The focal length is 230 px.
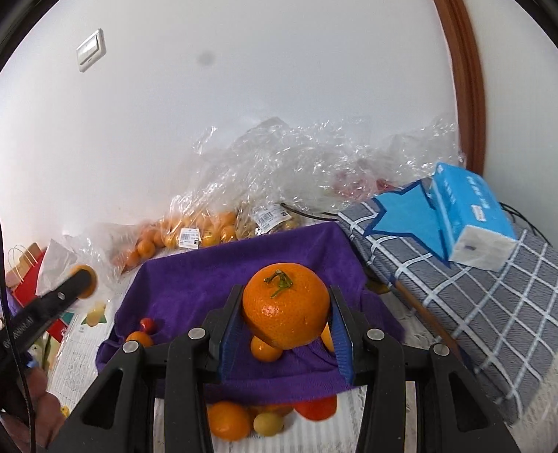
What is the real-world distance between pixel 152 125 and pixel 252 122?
0.697ft

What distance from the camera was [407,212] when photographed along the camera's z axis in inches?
10.63

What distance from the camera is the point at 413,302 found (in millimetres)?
185

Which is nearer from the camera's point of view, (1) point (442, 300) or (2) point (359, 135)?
(1) point (442, 300)

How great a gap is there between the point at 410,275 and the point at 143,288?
1.214 ft

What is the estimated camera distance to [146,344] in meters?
0.21

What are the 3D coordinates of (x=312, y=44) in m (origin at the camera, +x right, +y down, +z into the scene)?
(0.058, -0.338, 0.317)

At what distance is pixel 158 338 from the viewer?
0.24 metres

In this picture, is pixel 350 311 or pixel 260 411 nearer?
pixel 350 311

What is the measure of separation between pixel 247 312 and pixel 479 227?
22.9cm

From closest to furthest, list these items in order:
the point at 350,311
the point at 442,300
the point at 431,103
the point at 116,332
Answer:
the point at 350,311, the point at 442,300, the point at 116,332, the point at 431,103

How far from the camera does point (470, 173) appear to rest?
237 millimetres

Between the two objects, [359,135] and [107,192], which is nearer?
[359,135]

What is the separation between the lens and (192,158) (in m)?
0.42

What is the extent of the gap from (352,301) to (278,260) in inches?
5.09

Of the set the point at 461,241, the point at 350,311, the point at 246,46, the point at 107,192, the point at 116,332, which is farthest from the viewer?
the point at 107,192

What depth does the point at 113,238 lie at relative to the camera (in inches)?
13.81

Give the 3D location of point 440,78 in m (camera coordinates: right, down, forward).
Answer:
(0.352, -0.333, 0.325)

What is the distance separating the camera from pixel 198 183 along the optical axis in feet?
1.42

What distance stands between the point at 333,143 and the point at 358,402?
1.275 feet

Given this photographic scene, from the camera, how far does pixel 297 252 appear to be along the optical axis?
0.30 meters

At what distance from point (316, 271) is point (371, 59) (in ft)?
1.34

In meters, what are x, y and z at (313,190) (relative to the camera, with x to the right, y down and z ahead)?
(0.057, -0.062, 0.378)
